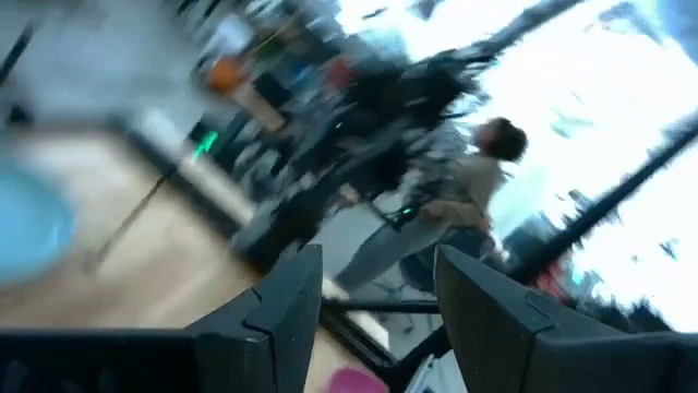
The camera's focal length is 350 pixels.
From the lens, the spot at pixel (x=256, y=97) is about 1.76 m away.
The Euclidean distance from the spot at pixel (x=440, y=350) to the spot at pixel (x=202, y=221) measures 0.52 m.
The spot at pixel (x=440, y=350) lies at roughly 0.69 m from the camera.
Between the spot at pixel (x=155, y=319) and the spot at pixel (x=202, y=221), the lens is nearest to the spot at pixel (x=155, y=319).
From the viewpoint of this photo, the spot at pixel (x=322, y=373) is 0.58 m away.
In camera coordinates, the spot at pixel (x=148, y=300) has a depth of 0.45 m.
